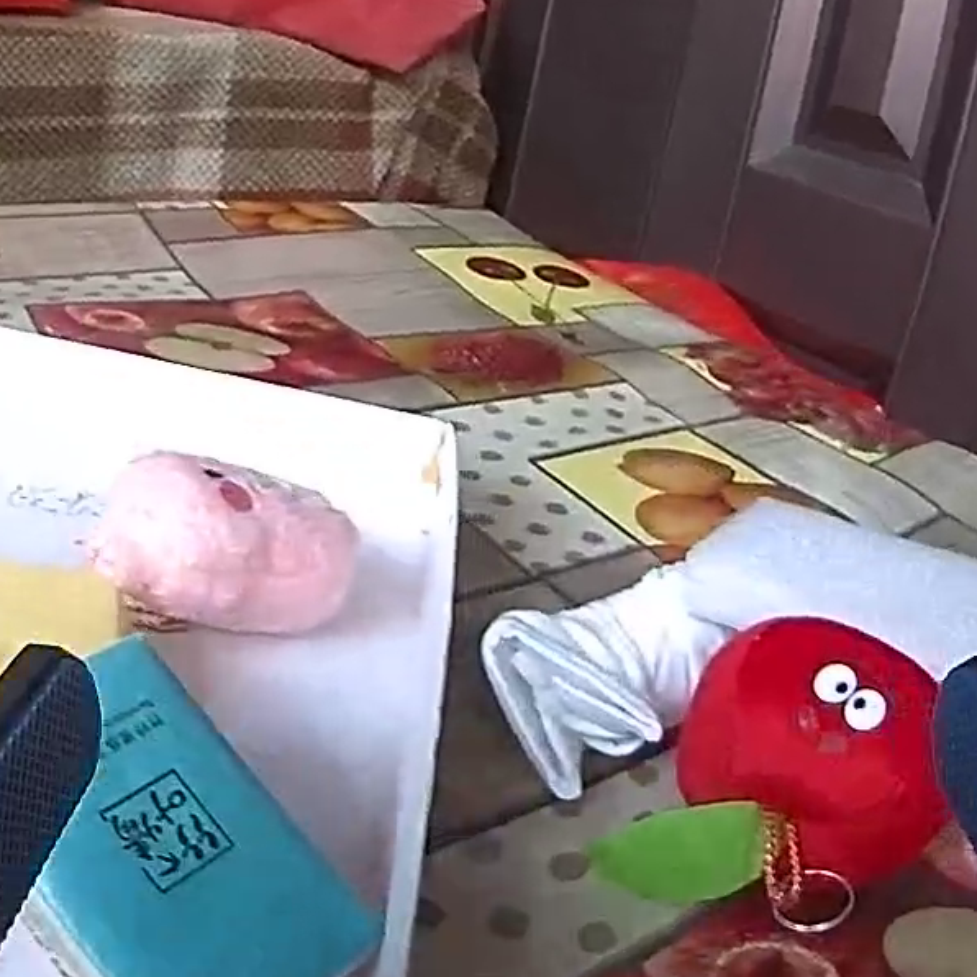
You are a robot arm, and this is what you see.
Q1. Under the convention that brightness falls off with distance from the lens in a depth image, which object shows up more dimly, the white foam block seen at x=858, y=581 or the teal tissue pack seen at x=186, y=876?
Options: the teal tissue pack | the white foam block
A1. the white foam block

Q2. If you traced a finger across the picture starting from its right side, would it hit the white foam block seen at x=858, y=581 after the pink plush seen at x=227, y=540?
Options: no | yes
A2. no

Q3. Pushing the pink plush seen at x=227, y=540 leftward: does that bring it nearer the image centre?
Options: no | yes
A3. no

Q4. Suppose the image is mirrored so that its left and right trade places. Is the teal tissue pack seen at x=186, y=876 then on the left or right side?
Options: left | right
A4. right

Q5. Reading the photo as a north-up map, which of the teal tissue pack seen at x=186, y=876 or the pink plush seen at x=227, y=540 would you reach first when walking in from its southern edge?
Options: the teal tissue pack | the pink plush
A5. the teal tissue pack

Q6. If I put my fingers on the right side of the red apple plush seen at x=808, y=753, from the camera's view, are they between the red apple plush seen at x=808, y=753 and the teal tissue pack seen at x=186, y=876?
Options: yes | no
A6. no

